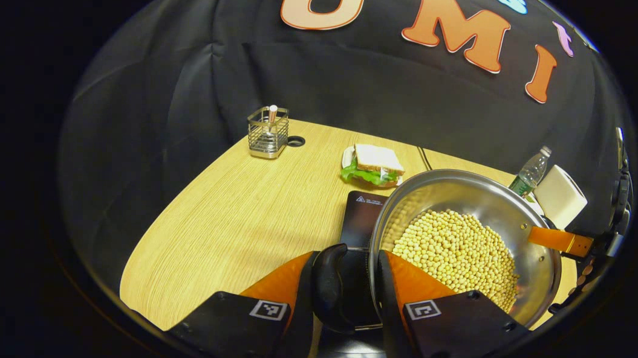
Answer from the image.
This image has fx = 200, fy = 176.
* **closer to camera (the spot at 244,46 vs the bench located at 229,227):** bench located at 229,227
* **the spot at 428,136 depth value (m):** 0.590
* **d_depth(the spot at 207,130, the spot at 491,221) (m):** 0.405
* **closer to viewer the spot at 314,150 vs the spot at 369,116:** spot at 314,150
